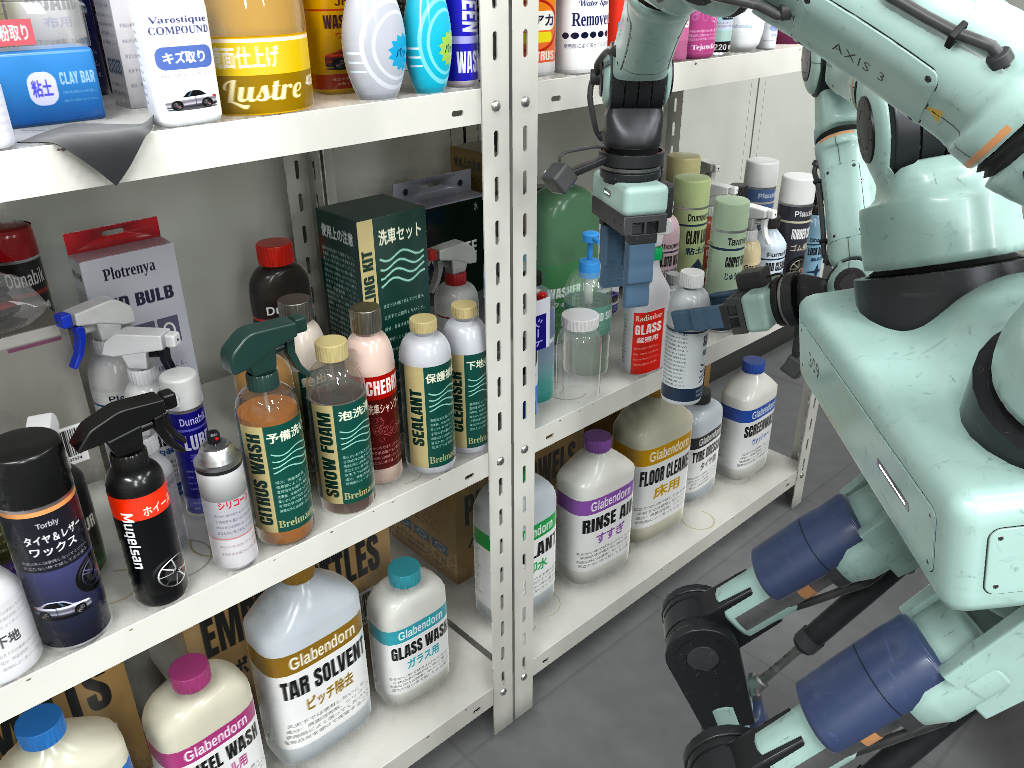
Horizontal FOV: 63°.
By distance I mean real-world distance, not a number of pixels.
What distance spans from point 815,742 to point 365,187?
105.8cm

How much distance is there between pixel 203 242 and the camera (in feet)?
4.073

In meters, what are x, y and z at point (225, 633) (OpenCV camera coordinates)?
(-0.399, 0.347, 1.168)

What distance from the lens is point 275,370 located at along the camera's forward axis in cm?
85.4

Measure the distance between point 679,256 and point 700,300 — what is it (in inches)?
15.79

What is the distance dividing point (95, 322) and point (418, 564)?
53.3cm

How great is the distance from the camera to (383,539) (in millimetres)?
1322

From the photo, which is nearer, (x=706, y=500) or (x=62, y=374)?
(x=62, y=374)

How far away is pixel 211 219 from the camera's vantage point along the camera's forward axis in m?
1.238

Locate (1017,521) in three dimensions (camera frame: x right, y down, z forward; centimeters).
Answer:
(32.3, 8.8, 53.6)

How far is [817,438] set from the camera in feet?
6.995

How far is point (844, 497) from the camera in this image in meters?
0.887

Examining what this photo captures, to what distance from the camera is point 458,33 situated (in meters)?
0.860

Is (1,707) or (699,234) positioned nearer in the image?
(1,707)

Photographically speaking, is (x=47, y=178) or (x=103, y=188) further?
(x=103, y=188)

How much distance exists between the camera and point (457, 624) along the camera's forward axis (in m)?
1.402

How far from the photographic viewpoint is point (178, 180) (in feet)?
3.892

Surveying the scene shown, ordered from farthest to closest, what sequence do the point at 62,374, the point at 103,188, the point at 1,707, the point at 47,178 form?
the point at 103,188, the point at 62,374, the point at 1,707, the point at 47,178

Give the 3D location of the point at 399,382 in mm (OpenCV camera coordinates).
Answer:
(-148, -2, 1102)

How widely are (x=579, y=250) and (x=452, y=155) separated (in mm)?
284

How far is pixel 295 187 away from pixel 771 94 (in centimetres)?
139.5

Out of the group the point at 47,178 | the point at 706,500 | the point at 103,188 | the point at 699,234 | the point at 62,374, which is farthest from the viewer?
the point at 706,500

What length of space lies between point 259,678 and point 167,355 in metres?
0.458
